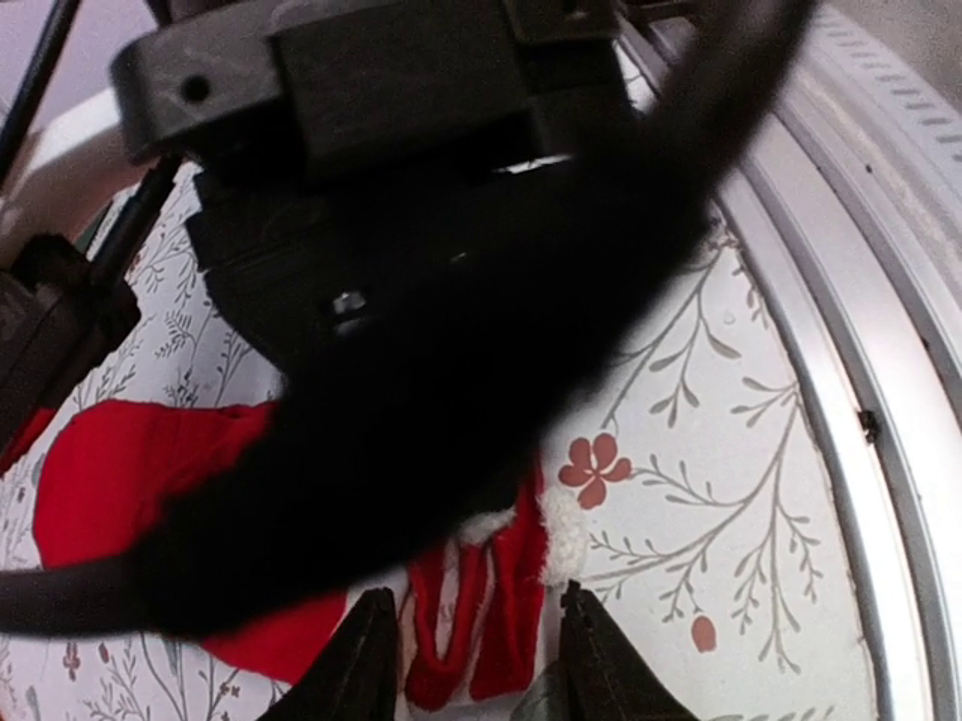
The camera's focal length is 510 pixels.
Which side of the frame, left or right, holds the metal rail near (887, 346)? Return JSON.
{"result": "right"}
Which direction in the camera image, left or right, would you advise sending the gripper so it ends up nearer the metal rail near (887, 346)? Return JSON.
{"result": "right"}
